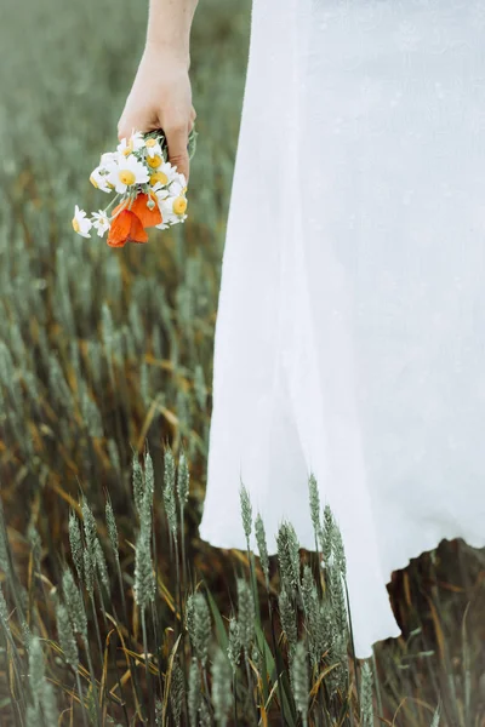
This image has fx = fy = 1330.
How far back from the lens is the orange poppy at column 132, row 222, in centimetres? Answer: Approximately 153.8 cm.
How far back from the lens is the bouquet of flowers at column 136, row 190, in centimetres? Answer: Approximately 153.1 cm.
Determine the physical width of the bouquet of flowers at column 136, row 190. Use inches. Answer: Approximately 4.5 in.
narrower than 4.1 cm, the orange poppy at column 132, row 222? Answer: No.
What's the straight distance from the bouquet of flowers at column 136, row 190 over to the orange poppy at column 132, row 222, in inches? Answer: Approximately 1.4 in.
